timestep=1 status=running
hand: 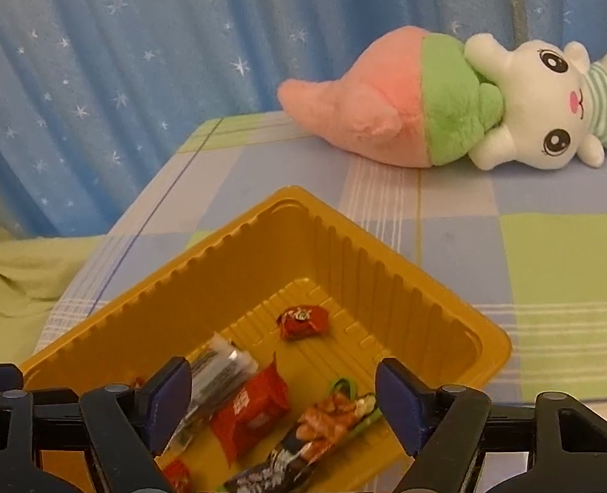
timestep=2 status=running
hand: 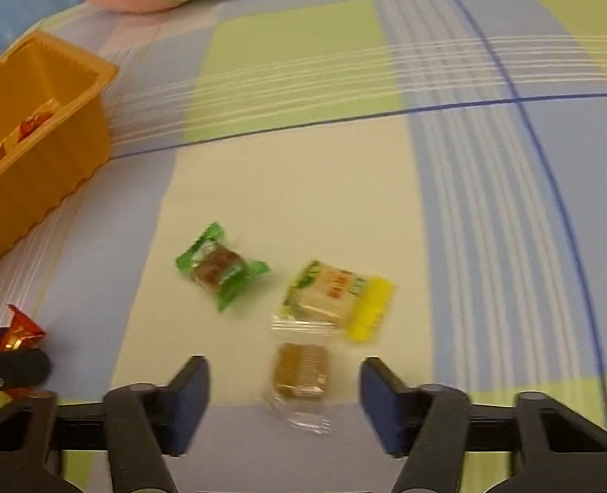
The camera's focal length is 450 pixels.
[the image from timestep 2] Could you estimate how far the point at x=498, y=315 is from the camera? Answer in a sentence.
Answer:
Seen from the camera, the point at x=498, y=315 lies at a depth of 18.1 centimetres.
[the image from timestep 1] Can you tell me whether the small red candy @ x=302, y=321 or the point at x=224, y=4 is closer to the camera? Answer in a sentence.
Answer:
Comparing the small red candy @ x=302, y=321 and the point at x=224, y=4, the smaller distance from the camera belongs to the small red candy @ x=302, y=321.
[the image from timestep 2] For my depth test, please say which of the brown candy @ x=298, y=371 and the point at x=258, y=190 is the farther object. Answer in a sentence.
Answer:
Of the brown candy @ x=298, y=371 and the point at x=258, y=190, the more remote from the camera is the point at x=258, y=190.
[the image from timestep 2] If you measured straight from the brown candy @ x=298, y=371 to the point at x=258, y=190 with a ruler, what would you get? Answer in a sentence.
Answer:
A straight line from the brown candy @ x=298, y=371 to the point at x=258, y=190 would be 11.3 centimetres long.
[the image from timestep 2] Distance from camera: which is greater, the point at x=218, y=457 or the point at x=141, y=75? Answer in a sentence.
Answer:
Given the point at x=218, y=457 and the point at x=141, y=75, the farther one from the lens is the point at x=141, y=75.
